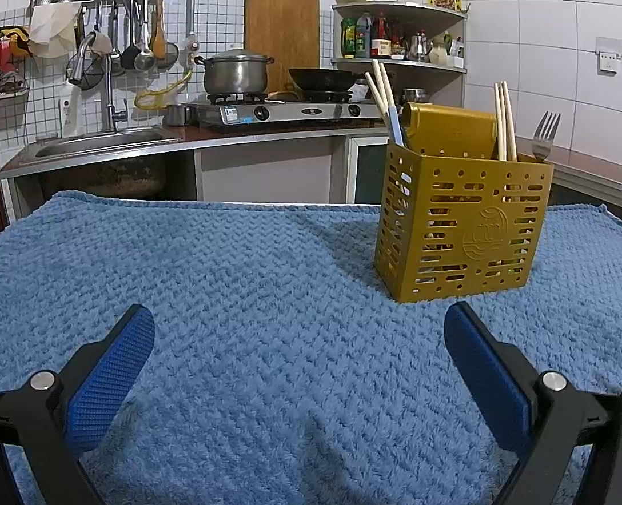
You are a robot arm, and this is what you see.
**Question:** Point to a yellow slotted utensil holder, then give the depth in cm.
**Answer:** (461,222), 28 cm

**Question:** Would the point at (198,383) be more than 11 cm from the camera in this shot?
**Answer:** Yes

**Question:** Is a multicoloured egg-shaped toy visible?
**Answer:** No

**Question:** At what distance from the camera does the blue towel at (240,302) appear? Use cm. No need to be exact.
**Answer:** 29

**Question:** At which pixel can you see a gas stove, and how far away, in cm?
**Answer:** (286,111), 118 cm

